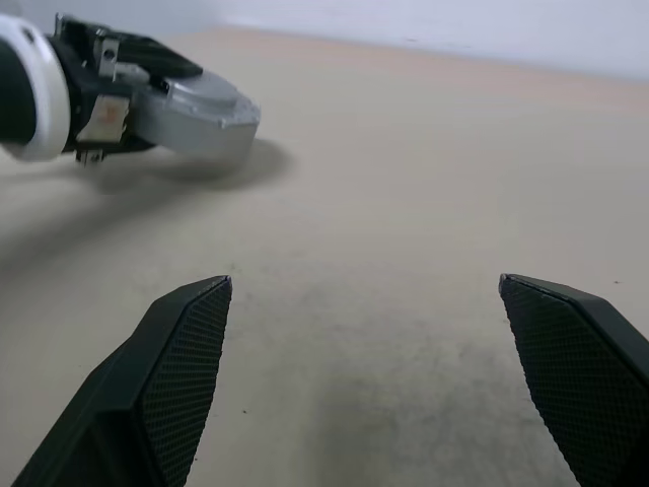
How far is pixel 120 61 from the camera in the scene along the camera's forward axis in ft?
0.718

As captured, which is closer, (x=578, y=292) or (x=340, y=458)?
(x=578, y=292)

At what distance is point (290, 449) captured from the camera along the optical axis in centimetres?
13.3

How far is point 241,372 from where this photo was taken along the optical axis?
15.7cm

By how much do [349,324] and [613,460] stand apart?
12.2cm

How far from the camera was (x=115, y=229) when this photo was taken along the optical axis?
23.0cm

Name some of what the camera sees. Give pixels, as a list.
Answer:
- lid (202, 112)

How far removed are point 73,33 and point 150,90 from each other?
0.045 m

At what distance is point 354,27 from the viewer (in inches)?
27.16

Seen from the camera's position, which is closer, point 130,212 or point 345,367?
point 345,367

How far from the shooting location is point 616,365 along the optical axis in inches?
2.52

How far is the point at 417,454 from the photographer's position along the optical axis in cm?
13.5

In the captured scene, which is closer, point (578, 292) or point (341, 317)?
point (578, 292)

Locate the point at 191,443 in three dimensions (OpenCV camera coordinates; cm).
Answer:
(-2.4, 3.7, 7.4)

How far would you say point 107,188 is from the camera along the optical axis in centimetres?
26.6

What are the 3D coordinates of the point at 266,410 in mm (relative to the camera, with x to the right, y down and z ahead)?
(-20, 60, 144)

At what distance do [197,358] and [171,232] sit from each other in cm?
16.8

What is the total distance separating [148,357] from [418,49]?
72.7 centimetres
